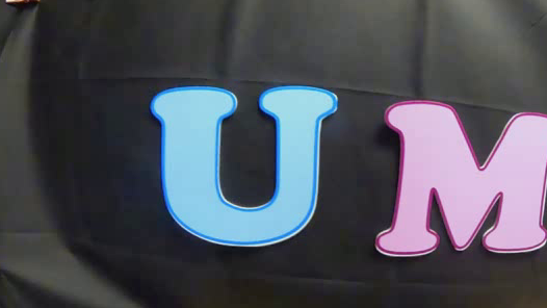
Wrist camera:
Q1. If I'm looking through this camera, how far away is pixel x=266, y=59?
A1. 0.564 meters

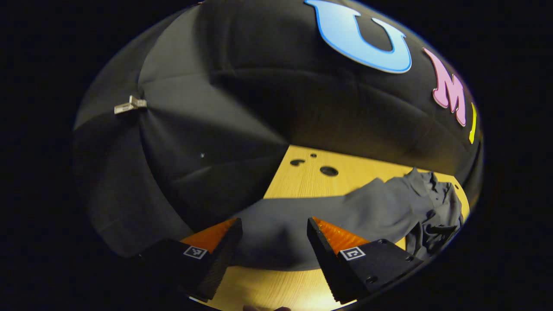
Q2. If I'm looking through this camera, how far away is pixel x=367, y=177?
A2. 0.323 meters

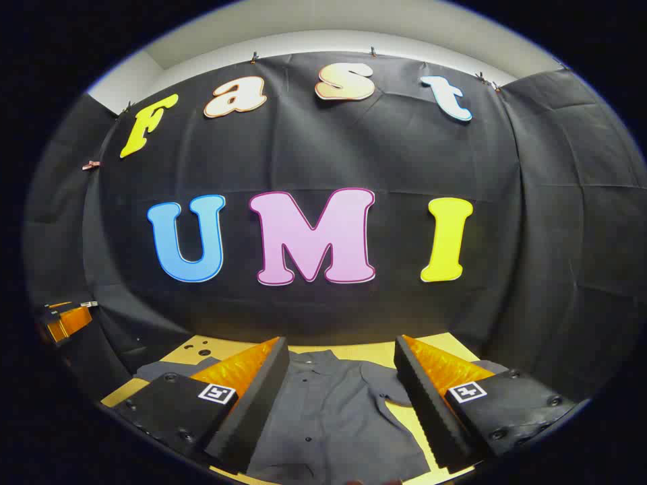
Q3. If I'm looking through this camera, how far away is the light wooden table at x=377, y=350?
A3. 0.656 meters

